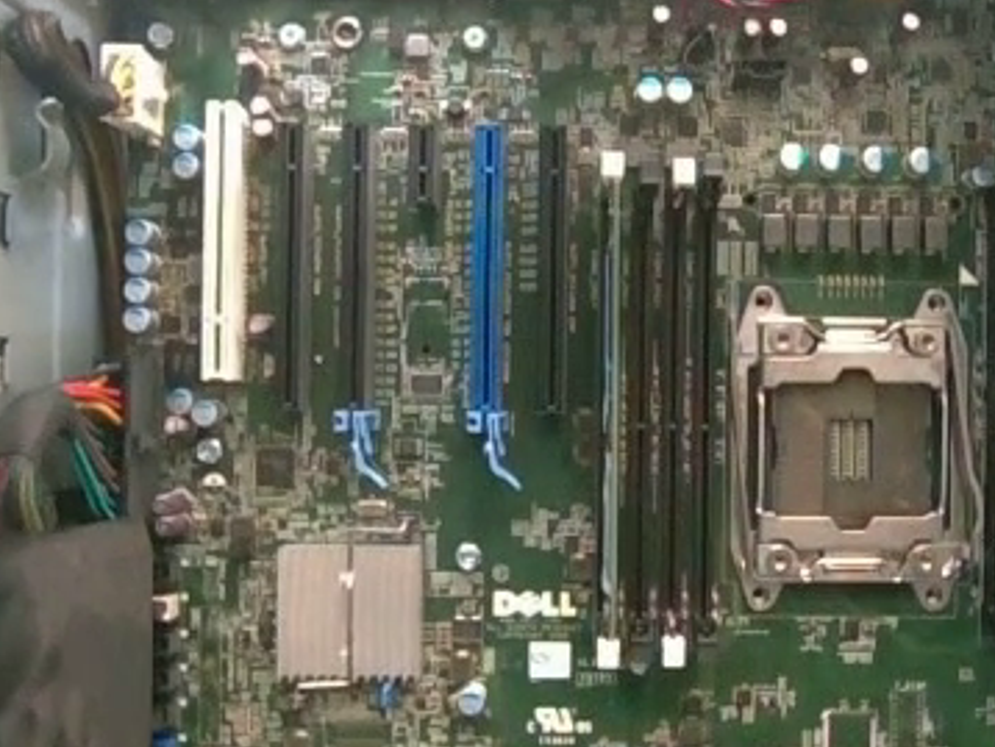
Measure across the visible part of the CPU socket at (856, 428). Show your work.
Real size: about 8.5 cm
Opposite edges: (856, 317), (856, 581)
Size in pixels = 581 - 317 = 264 px
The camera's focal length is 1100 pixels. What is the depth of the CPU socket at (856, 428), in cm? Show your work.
Distance from the camera = focal length * real size / size in pixels = 1100 * 8.5 / 264 = 35.4 cm
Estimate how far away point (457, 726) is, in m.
0.353
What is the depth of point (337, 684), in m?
0.347
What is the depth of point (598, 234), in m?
0.355
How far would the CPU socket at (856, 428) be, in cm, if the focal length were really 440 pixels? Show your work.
Distance from the camera = focal length * real size / size in pixels = 440 * 8.5 / 264 = 14.2 cm
